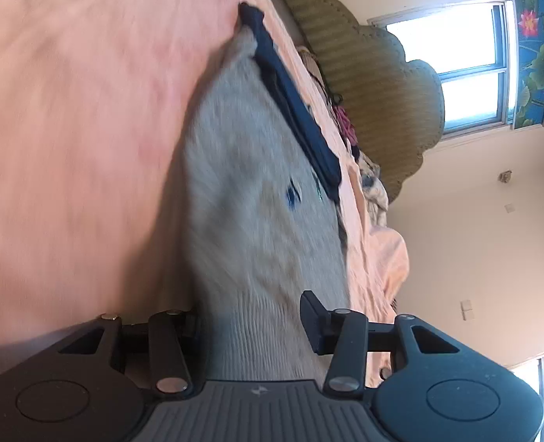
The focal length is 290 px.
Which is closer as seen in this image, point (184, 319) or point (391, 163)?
point (184, 319)

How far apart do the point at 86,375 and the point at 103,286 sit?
0.172 feet

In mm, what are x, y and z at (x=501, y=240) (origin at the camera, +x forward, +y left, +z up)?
(2096, -2098, -151)

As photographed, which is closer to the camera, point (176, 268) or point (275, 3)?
point (176, 268)

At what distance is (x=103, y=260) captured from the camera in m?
0.104

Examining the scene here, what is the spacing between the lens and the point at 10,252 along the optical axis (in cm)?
6.7

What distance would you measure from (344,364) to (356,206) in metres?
0.865

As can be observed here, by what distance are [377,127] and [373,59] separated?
0.529 metres

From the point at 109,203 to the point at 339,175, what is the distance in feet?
1.735

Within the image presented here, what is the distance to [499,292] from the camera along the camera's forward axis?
1.919m

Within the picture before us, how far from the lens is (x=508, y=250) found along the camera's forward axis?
2.025 m

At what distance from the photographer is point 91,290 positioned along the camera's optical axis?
0.095m

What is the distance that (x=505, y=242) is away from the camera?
2.069m

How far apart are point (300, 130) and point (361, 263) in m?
0.432

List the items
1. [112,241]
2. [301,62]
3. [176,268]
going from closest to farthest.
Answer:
[112,241], [176,268], [301,62]

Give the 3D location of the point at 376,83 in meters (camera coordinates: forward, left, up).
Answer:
(1.645, -0.668, 0.864)

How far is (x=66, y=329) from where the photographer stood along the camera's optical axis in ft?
0.262

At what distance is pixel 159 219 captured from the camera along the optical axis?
0.140 metres

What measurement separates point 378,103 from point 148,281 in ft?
6.515

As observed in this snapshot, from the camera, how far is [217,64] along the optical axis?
0.807ft

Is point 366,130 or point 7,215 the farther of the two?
point 366,130

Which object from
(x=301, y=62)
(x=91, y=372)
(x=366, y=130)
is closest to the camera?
(x=91, y=372)

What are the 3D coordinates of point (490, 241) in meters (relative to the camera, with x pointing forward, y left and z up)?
(2.144, -1.986, -0.166)
